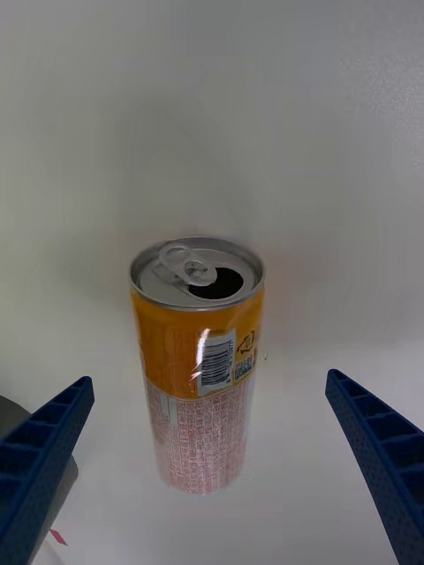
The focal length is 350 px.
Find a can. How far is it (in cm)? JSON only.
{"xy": [198, 320], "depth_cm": 11.6}
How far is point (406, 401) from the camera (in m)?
0.17
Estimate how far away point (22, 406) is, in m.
0.32
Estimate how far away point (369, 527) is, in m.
0.23
